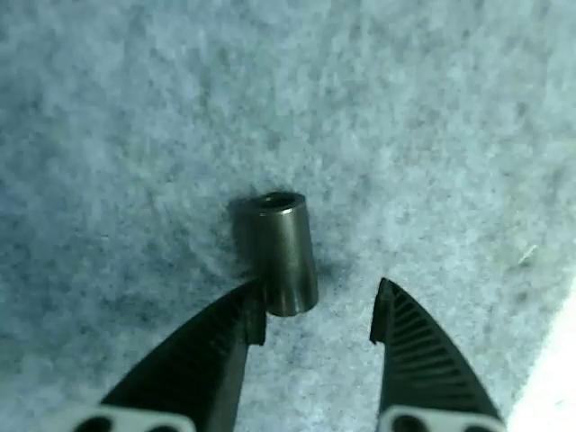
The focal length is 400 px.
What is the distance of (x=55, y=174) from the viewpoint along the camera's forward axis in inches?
4.46

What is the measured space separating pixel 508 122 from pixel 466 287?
58 mm

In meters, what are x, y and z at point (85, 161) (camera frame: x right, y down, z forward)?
(-0.059, -0.015, 0.113)

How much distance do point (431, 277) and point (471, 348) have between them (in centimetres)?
3.8

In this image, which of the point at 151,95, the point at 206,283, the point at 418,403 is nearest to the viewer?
the point at 418,403

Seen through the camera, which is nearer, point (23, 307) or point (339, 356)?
point (23, 307)

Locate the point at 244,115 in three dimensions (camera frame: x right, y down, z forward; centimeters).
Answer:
(-1.5, -2.8, 11.5)

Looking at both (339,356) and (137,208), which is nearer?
(137,208)

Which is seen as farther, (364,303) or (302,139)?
(364,303)

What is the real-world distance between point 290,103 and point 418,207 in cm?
5.3

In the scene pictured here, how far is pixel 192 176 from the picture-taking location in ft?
0.39

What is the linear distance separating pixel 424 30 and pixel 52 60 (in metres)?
0.10

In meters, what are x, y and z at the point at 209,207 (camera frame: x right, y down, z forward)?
(-0.027, -0.003, 0.123)

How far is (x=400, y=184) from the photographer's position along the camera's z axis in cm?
12.8

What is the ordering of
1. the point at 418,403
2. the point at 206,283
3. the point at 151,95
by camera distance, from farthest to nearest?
the point at 206,283, the point at 151,95, the point at 418,403

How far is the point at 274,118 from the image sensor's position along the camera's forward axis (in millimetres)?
116

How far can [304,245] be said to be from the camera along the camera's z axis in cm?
11.6

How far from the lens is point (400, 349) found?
92 millimetres

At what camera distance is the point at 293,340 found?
0.14m

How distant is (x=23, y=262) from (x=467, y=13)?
5.76 inches

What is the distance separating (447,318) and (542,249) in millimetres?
41

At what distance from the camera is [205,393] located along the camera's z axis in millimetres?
81

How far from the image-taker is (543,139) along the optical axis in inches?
5.12
